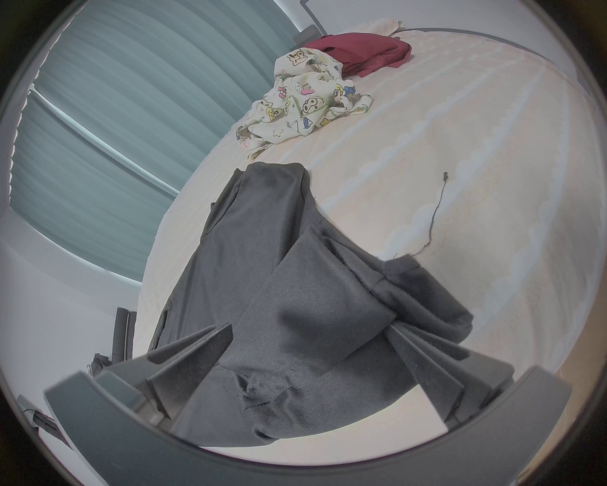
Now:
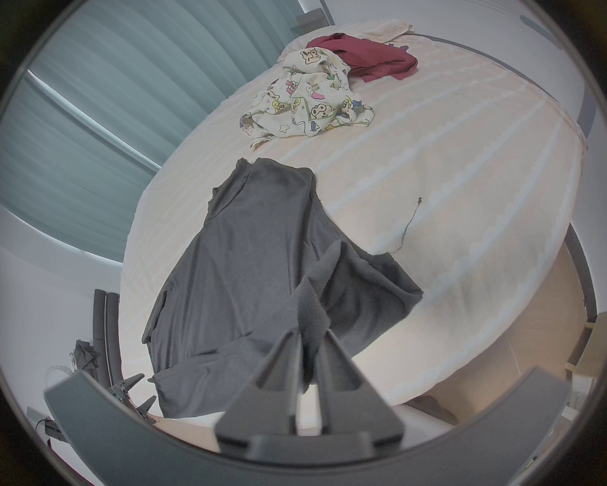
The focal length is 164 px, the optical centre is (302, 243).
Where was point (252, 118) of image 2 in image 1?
[248, 129]
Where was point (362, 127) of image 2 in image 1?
[360, 114]
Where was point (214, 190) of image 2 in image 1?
[212, 205]
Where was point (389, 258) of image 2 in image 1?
[412, 264]
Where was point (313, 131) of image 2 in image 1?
[307, 128]
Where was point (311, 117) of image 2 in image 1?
[303, 114]
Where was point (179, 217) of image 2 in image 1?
[185, 236]
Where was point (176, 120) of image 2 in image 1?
[192, 147]
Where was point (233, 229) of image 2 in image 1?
[223, 243]
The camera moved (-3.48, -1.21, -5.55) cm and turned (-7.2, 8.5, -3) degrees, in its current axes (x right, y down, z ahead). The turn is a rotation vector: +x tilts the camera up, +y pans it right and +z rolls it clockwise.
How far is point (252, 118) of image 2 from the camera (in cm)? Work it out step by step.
Same point in image 1: (248, 129)
Lens distortion: too large to triangulate
Depth by eye ≈ 31.9 cm
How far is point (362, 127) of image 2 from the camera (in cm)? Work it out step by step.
Same point in image 1: (360, 114)
Lens distortion: too large to triangulate
Depth by eye ≈ 24.1 cm
